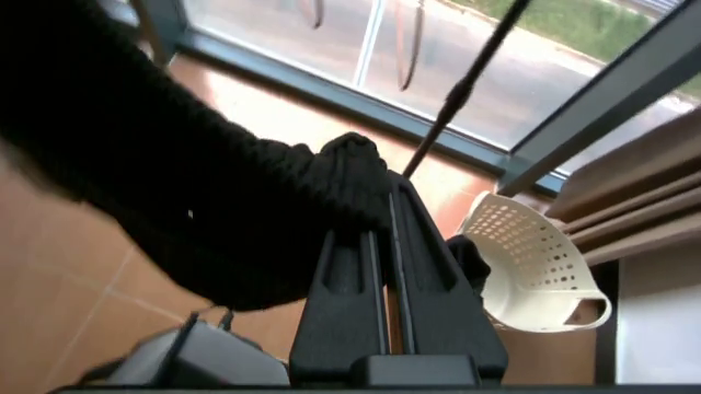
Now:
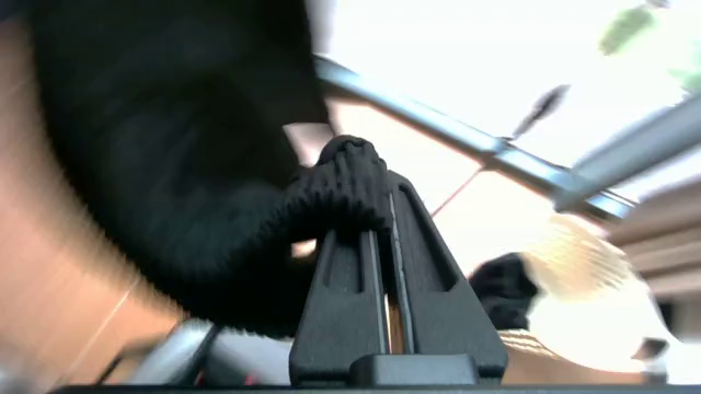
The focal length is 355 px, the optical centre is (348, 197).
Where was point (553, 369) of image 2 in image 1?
[510, 340]
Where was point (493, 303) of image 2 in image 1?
hidden
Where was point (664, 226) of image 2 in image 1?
[598, 198]
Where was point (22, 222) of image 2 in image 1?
out of view
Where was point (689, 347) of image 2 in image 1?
[627, 307]
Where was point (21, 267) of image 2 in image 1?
out of view
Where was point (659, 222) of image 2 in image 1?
[594, 196]
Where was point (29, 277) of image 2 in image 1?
out of view
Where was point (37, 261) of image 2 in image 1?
out of view
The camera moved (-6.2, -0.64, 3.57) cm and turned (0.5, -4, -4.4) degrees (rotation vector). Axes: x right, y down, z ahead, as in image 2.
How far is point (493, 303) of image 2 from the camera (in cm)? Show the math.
Match in image 1: hidden, so can't triangulate
Estimated depth ~ 96.3 cm
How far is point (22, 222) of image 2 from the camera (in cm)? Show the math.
Match in image 1: out of view, so can't triangulate
Estimated depth ~ 116.6 cm
